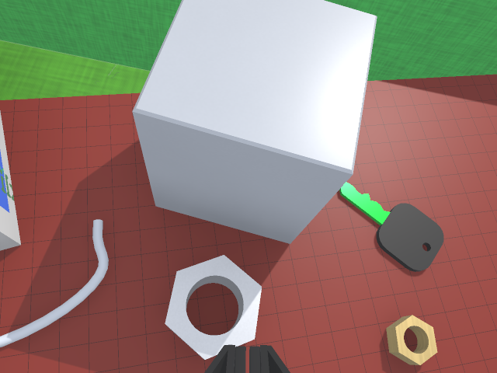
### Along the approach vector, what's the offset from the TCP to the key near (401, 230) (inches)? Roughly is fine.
Roughly 4 in.

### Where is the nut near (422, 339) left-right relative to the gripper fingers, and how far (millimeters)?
71 mm to the right.

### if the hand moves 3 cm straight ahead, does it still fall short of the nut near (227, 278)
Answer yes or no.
Yes.

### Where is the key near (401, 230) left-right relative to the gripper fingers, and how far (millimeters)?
69 mm to the right.

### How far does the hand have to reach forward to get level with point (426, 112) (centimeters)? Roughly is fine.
Roughly 13 cm.

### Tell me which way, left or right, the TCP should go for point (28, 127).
Left.

